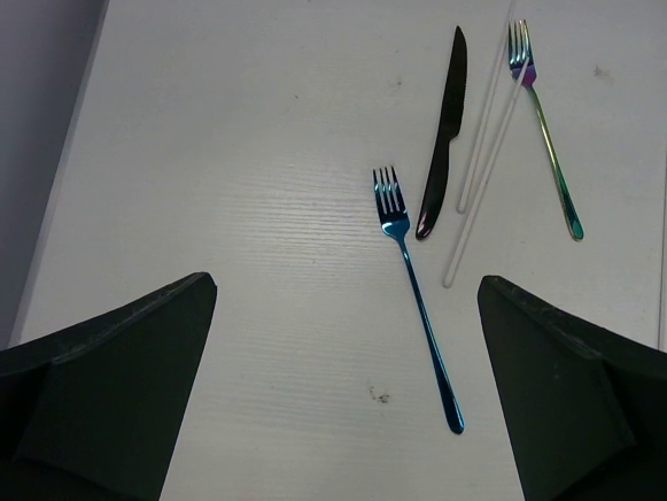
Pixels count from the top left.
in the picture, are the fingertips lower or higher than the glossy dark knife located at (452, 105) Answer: lower
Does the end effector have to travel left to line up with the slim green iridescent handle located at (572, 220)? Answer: no
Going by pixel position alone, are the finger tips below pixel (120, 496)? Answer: no
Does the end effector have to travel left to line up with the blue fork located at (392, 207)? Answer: no
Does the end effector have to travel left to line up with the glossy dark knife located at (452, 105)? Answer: no
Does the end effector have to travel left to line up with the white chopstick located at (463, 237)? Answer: no
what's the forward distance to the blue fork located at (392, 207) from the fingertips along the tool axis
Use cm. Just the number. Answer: 17.2
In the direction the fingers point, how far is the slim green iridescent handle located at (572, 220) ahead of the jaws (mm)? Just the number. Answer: 168
